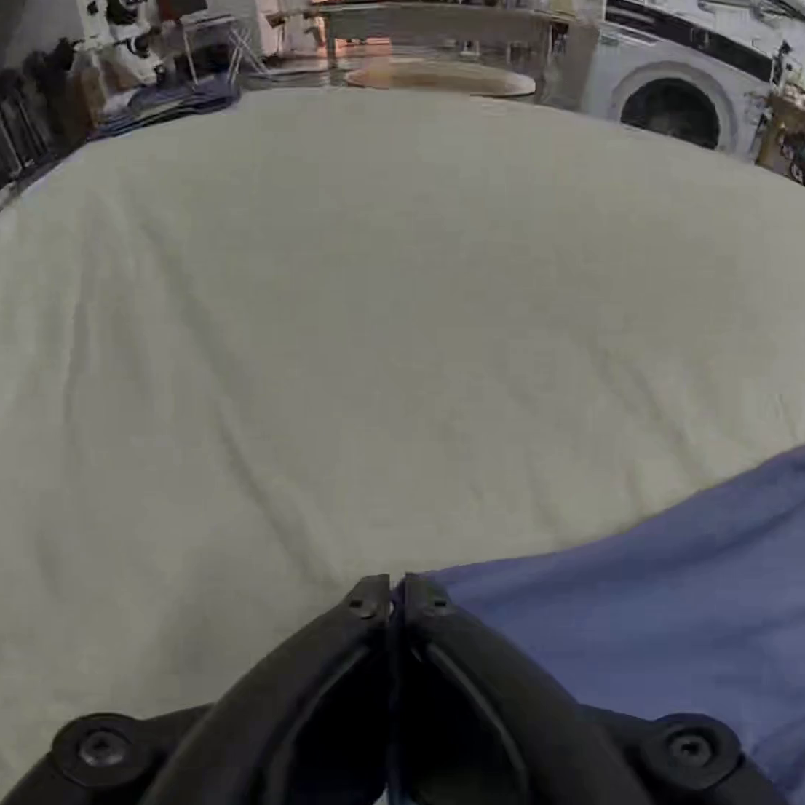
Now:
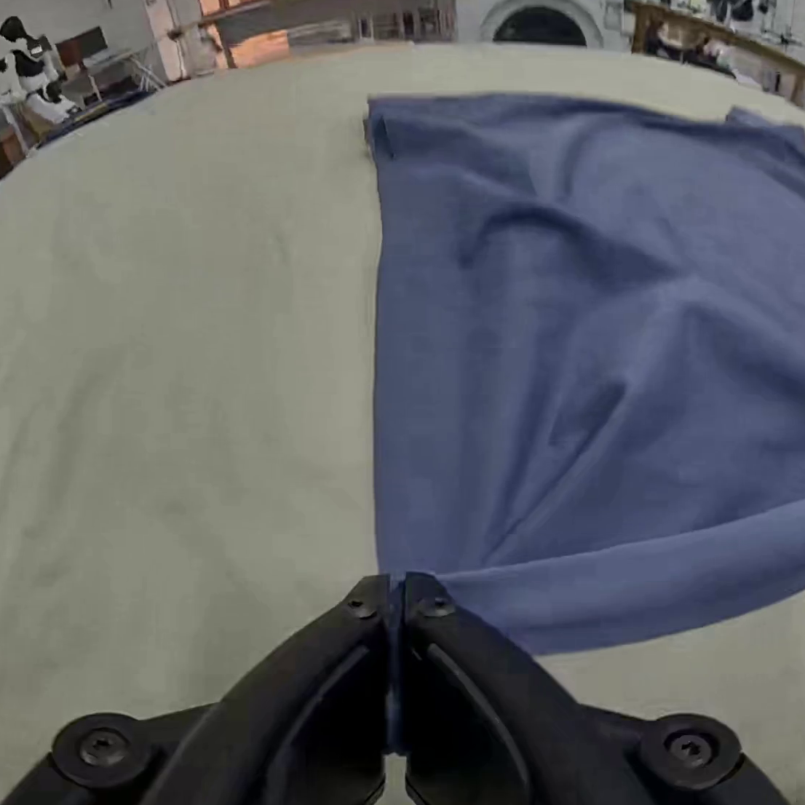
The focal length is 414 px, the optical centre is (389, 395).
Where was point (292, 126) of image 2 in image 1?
[432, 300]
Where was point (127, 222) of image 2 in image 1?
[178, 466]
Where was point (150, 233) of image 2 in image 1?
[217, 531]
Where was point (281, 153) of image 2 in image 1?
[419, 387]
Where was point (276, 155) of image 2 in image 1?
[412, 390]
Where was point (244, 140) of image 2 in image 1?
[359, 312]
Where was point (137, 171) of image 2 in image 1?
[196, 309]
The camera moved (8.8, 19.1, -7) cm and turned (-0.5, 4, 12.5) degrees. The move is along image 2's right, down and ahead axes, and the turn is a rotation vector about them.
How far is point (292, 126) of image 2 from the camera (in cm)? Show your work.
Same point in image 1: (432, 300)
Lens distortion: too large to triangulate
Estimated depth ≈ 33.9 cm
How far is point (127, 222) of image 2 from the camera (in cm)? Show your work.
Same point in image 1: (178, 466)
Lens distortion: too large to triangulate
Estimated depth ≈ 25.8 cm
